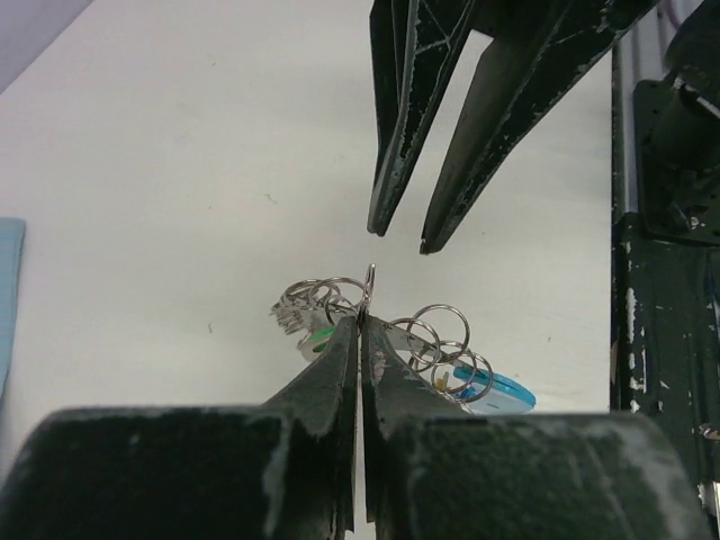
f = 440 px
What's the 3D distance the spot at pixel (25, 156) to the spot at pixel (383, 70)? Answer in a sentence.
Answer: Taking depth into account, the spot at pixel (25, 156) and the spot at pixel (383, 70) are 499 mm apart.
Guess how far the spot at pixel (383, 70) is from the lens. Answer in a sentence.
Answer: From where the picture was taken, the spot at pixel (383, 70) is about 143 mm away.
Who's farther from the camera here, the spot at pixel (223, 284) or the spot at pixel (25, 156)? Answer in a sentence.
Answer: Checking the spot at pixel (223, 284) against the spot at pixel (25, 156), the farther from the camera turns out to be the spot at pixel (25, 156).
